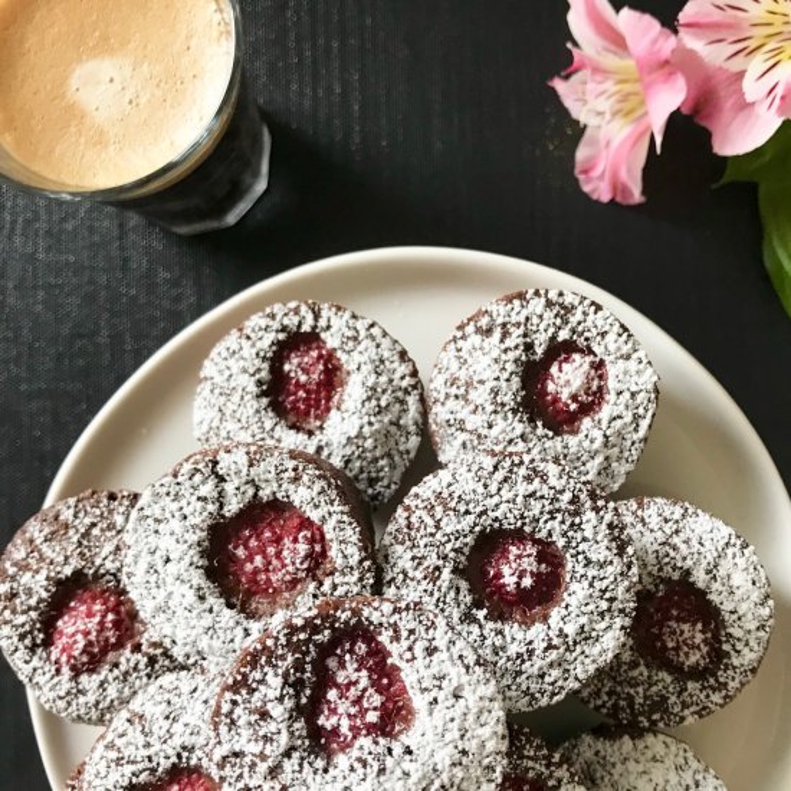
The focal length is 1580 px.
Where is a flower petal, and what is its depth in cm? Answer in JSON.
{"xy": [653, 66], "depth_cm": 36.3}
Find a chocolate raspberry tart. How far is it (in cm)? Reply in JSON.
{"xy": [517, 571], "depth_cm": 34.2}
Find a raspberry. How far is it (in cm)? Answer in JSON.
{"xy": [358, 693], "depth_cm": 32.0}
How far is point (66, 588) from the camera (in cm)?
36.6
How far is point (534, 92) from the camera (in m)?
0.41
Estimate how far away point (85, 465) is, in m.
0.39
